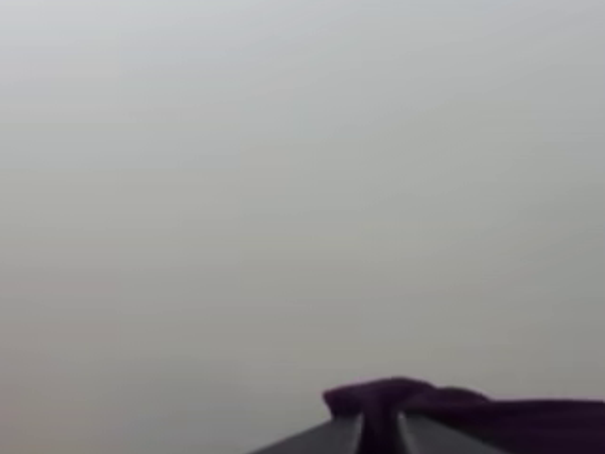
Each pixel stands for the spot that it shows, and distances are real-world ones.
* **Euclidean the point at <248, 0>–the point at <235, 69>:** 0.060 m
* **the point at <91, 123> z-depth:** 0.563 m
* **line length the point at <50, 201> to the point at <91, 123>:** 0.083 m
